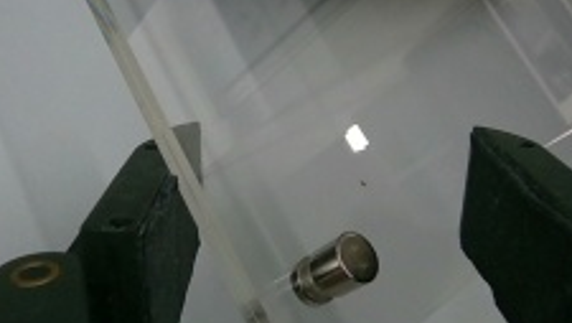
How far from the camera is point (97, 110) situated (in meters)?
0.13

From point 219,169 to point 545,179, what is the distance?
0.264ft

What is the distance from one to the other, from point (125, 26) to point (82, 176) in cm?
5.0

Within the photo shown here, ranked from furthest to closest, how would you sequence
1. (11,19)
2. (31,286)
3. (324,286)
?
(11,19), (324,286), (31,286)

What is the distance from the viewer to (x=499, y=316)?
152 millimetres

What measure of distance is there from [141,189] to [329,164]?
0.08 meters

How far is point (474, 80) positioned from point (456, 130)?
0.089 feet

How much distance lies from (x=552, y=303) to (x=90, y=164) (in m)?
0.10

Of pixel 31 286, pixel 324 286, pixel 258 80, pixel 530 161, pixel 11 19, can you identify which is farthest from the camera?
pixel 258 80

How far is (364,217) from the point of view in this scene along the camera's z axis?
5.71 inches

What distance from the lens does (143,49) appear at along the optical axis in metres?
0.15

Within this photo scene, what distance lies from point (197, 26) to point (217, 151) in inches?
1.68

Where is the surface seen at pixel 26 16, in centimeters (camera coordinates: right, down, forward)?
(-6.5, -3.6, 13.6)

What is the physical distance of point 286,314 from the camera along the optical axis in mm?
131

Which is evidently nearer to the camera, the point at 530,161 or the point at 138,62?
the point at 530,161

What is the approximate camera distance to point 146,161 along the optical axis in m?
0.09

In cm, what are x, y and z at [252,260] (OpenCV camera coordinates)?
(-0.8, 2.3, 13.3)

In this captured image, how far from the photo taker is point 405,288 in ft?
0.48

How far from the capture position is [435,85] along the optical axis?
18.9 centimetres

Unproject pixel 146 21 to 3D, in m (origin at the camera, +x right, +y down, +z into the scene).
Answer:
(-0.040, -0.040, 0.155)

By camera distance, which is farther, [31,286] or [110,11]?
[110,11]

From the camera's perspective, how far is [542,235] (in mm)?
76

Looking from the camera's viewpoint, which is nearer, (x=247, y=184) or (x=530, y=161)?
(x=530, y=161)
